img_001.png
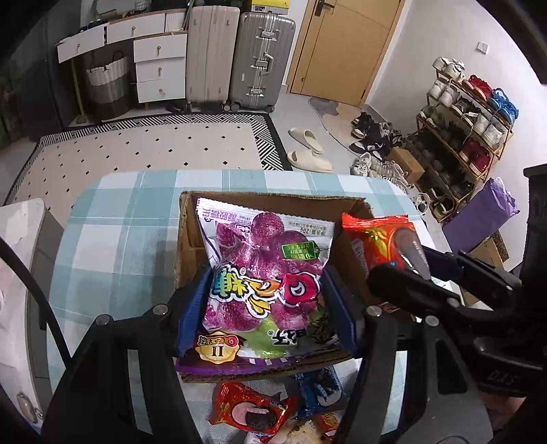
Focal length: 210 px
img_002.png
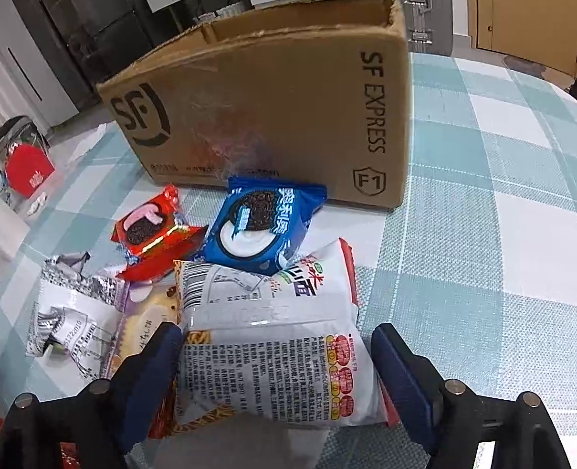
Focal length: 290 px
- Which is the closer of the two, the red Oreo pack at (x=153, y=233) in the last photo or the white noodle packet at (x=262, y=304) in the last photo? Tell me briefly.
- The white noodle packet, it seems.
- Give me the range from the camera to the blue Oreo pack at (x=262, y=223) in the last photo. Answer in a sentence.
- That's 6 inches.
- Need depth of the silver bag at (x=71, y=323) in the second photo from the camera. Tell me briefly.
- About 5 inches.
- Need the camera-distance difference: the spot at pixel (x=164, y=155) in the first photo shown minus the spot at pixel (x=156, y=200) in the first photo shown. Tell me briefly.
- Looks like 31 inches.
